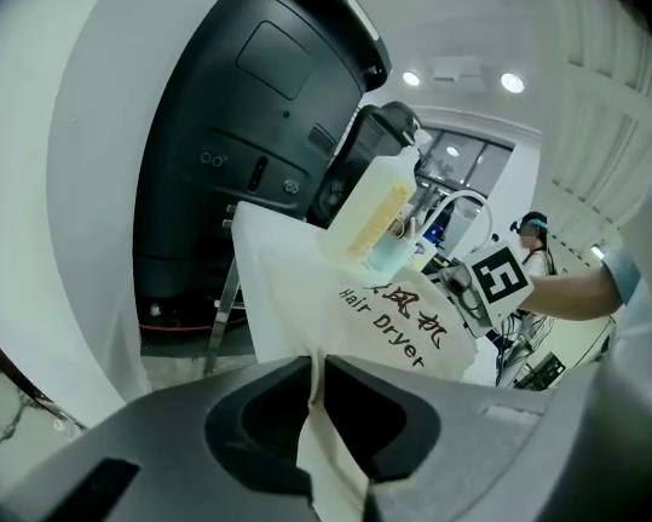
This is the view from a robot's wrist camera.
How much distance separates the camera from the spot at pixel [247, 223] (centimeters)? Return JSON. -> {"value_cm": 25.4}
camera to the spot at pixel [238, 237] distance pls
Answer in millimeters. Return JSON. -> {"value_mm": 240}
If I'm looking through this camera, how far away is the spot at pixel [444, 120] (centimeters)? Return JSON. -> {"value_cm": 419.1}
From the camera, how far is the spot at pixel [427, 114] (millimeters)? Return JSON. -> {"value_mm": 4458}
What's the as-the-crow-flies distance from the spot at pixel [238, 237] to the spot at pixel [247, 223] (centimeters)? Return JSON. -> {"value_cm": 2.8}
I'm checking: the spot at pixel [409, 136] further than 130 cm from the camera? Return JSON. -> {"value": false}
